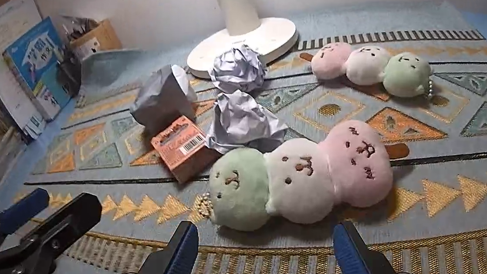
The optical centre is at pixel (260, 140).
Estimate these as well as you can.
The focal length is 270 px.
Determine the 3D coordinates of the lamp in the camera frame, defined as x right, y up, z backward, and express them in centimeters.
(1.1, 15.2, -32.0)

